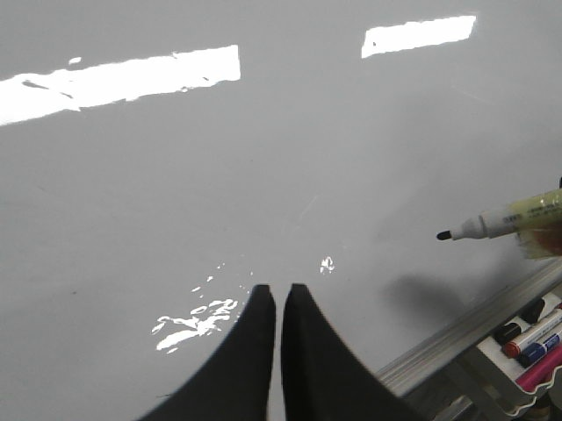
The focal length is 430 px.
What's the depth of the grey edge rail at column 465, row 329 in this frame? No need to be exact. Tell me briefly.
Depth: 30 centimeters.
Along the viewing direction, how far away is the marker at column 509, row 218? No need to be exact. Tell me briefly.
24 centimeters or so.
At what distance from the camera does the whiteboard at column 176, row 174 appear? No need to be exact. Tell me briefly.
Roughly 24 centimeters from the viewpoint.
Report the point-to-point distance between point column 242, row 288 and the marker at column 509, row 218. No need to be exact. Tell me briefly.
Somewhere around 15 centimeters.
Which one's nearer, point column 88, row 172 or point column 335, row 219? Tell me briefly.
Point column 88, row 172 is closer to the camera.
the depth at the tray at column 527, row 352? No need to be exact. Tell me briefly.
About 48 centimeters.
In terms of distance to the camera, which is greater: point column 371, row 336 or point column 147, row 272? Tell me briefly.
Point column 371, row 336 lies farther out.
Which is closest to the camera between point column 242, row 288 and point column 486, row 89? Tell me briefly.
Point column 242, row 288.
